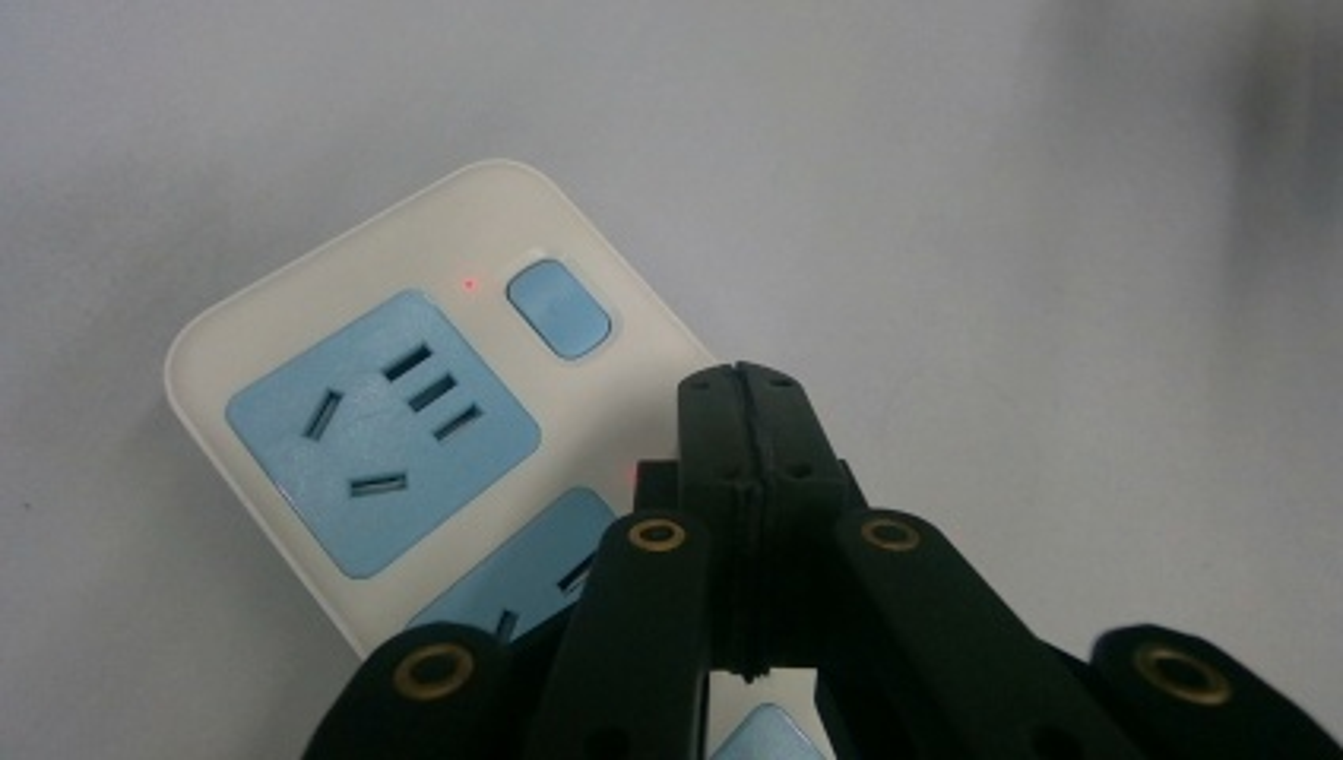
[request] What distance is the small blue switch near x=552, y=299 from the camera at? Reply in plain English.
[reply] Its depth is about 11.8cm.
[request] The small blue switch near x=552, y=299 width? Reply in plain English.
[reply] It measures about 1.1cm.
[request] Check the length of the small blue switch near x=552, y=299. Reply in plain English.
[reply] 1.8cm, roughly.
